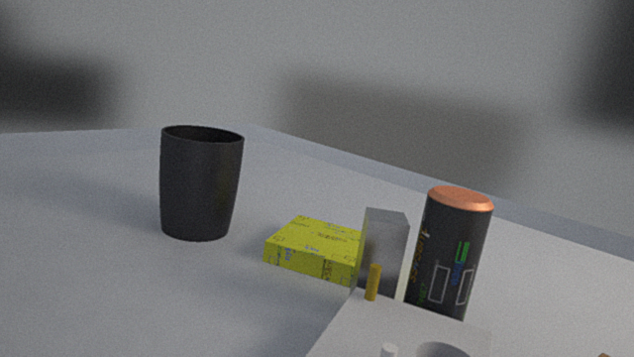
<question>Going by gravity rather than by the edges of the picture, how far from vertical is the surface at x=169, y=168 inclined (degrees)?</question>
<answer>2 degrees</answer>
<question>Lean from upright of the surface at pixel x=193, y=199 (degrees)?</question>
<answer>4 degrees</answer>
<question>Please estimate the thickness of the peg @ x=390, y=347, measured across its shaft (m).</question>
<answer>0.010 metres</answer>
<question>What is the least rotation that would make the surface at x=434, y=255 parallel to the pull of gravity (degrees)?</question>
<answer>0 degrees</answer>
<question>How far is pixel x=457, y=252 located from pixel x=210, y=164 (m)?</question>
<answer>0.271 metres</answer>
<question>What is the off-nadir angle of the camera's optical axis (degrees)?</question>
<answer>75 degrees</answer>
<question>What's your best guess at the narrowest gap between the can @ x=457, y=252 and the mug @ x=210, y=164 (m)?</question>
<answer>0.224 metres</answer>
